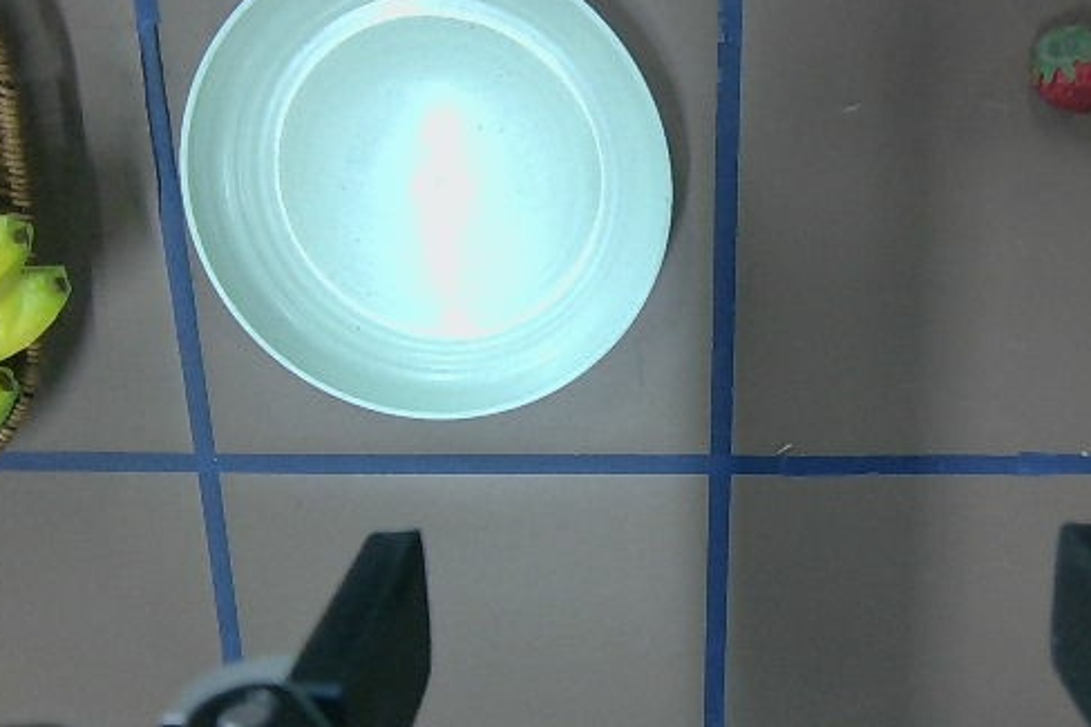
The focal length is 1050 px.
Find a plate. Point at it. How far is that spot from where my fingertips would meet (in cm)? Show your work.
Where the fingertips would meet: at (739, 548), depth ~ 15.9 cm
Plate: at (425, 164), depth ~ 43.7 cm
Forward = object depth - fingertip depth = 43.7 - 15.9 = 27.8 cm
Right of the fingertips ~ -11.1 cm
Down from the fingertips ~ -9.3 cm
Total distance = sqrt(forward**2 + right**2 + down**2) = sqrt(27.8**2 + (-11.1)**2 + (-9.3)**2) = 31.3 cm
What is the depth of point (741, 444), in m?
0.48
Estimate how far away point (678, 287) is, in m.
0.46
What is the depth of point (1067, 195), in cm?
44.5
